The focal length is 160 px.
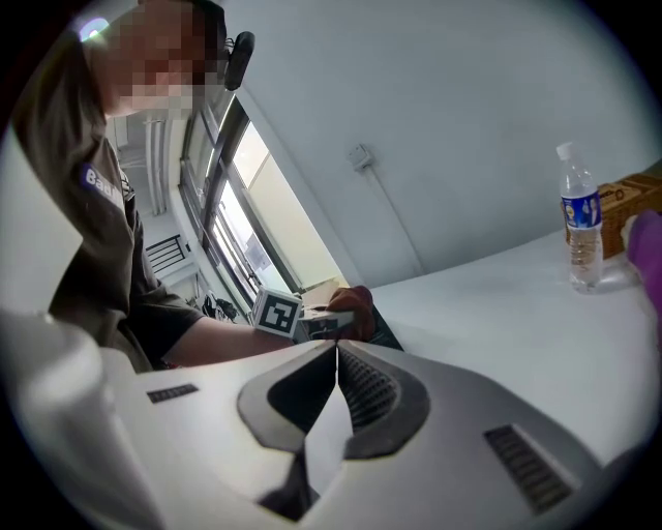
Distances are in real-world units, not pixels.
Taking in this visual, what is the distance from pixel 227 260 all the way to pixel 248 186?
67.84 inches

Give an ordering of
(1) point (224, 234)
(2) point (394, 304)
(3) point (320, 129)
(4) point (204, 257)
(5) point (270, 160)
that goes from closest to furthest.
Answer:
(2) point (394, 304) < (3) point (320, 129) < (5) point (270, 160) < (1) point (224, 234) < (4) point (204, 257)

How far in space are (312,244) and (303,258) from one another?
0.678 ft

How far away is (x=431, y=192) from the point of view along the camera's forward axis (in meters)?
0.457

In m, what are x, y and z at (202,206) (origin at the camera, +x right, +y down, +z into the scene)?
(-2.197, -0.991, 2.093)

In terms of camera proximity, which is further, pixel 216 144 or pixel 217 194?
pixel 217 194

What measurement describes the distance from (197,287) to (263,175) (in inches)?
185.67

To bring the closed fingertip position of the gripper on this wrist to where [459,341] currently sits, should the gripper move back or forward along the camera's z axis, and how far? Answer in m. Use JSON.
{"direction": "forward", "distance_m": 0.108}

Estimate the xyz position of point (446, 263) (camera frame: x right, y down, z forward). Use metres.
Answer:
(0.439, -0.006, 0.523)

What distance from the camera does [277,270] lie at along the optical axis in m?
1.666

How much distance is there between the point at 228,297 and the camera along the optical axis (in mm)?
3317

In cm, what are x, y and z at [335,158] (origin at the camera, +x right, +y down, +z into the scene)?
(1.4, -45.0, 58.6)

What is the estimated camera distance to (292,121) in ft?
1.948

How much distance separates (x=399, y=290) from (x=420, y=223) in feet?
0.857

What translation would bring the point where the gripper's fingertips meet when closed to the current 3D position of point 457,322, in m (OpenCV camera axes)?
(0.258, 0.062, 0.146)

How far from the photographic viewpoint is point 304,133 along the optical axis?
0.595 meters

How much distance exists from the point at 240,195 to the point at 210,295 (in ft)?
8.978

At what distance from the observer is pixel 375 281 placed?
0.737 meters

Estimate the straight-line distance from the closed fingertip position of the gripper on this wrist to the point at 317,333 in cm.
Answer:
18.0

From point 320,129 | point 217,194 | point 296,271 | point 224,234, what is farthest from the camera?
point 224,234

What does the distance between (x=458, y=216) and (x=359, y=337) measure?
50.9 cm

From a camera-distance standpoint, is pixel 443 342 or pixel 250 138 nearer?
pixel 443 342

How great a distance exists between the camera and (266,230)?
5.192 ft

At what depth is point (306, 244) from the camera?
1354 millimetres

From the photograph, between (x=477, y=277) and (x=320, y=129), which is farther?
(x=320, y=129)

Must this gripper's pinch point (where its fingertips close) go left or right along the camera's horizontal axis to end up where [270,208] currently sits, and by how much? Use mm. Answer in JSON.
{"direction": "left", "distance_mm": 600}

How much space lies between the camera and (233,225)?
6.421 ft
